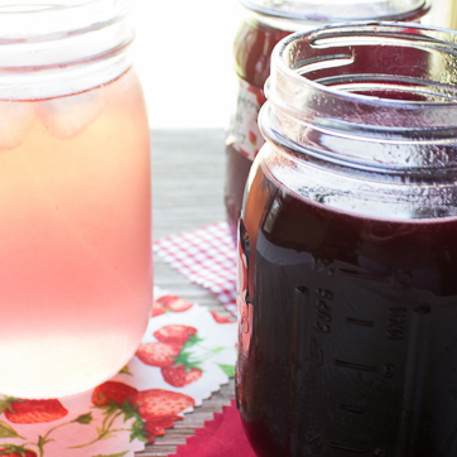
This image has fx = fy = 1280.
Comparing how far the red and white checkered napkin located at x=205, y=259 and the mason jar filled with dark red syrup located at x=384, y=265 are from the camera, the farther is the red and white checkered napkin.
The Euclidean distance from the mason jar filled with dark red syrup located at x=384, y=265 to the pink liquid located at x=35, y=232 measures 11.0 centimetres.
